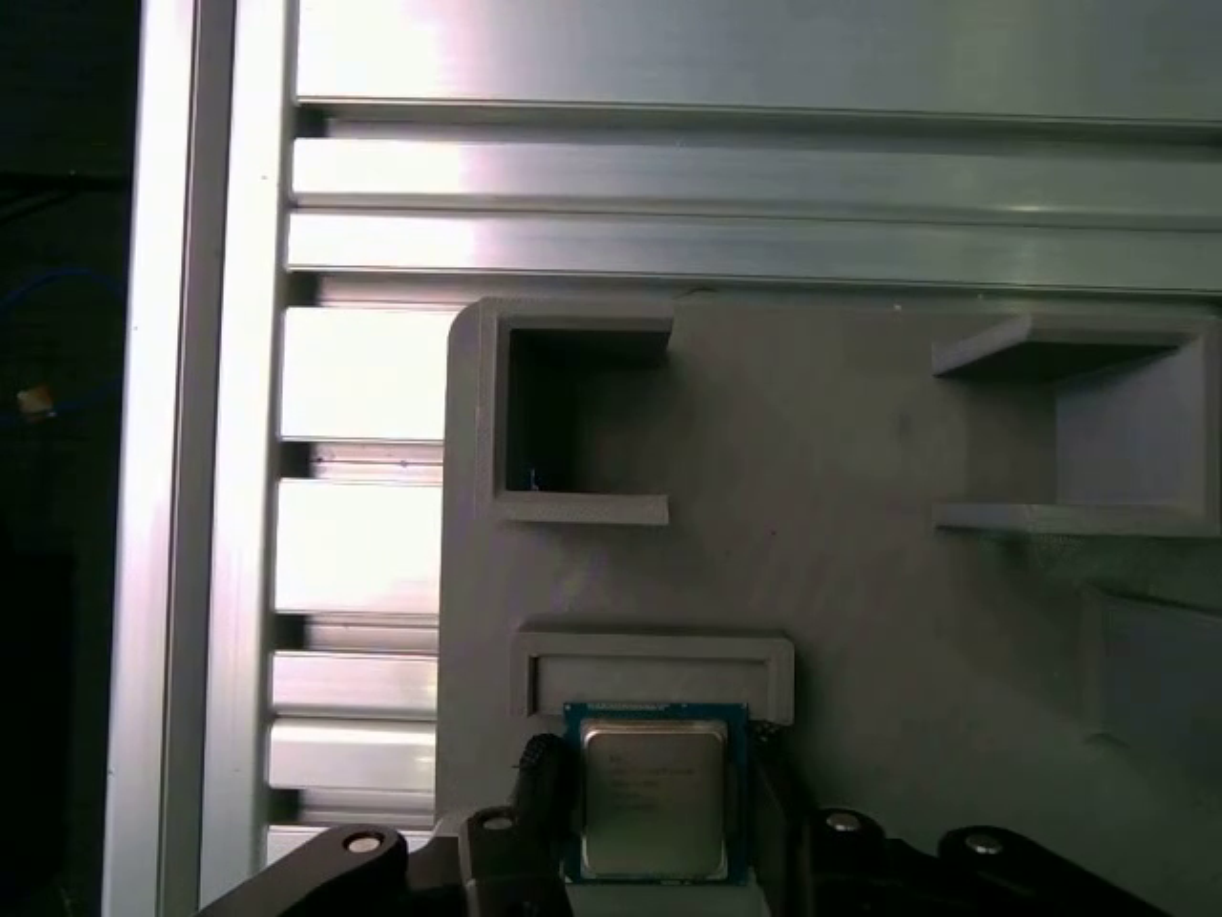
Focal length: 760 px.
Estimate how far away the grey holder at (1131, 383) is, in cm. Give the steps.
Actual size ≈ 3.8 cm
Opposite edges: (1077, 318), (1077, 533)
Size in pixels = 533 - 318 = 215 px
Distance from the camera = focal length × actual size / size in pixels = 760 × 3.8 / 215 = 13.4 cm
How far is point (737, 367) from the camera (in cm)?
16.7
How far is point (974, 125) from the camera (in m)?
0.17
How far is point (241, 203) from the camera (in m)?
0.18
